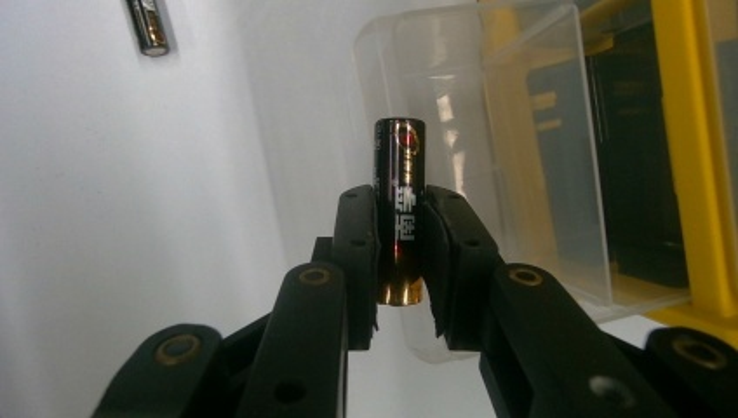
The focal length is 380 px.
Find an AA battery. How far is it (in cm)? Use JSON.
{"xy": [397, 131], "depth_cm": 8.8}
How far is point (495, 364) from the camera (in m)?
0.070
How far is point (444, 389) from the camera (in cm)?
24.7
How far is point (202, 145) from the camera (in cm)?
20.9
